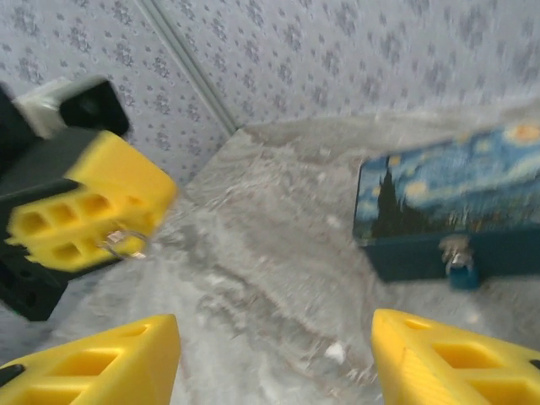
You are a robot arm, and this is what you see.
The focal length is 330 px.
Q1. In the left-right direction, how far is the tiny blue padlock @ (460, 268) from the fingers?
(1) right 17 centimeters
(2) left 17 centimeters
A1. 1

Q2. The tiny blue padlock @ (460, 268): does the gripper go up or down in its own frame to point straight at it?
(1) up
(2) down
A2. 2

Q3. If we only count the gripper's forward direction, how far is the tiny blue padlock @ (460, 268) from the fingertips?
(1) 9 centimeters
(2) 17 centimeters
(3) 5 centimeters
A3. 2

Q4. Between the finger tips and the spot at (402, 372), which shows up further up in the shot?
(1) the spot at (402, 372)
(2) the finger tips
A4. 2

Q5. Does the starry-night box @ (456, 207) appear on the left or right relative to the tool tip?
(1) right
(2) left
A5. 1

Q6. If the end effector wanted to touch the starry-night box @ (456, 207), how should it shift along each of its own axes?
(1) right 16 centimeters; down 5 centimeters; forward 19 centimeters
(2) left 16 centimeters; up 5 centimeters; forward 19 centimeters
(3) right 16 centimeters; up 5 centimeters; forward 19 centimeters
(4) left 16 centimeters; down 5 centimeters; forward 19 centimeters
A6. 1

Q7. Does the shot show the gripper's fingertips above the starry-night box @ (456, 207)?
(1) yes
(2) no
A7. 2

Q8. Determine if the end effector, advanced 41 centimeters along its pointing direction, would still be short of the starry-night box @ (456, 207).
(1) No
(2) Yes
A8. 1

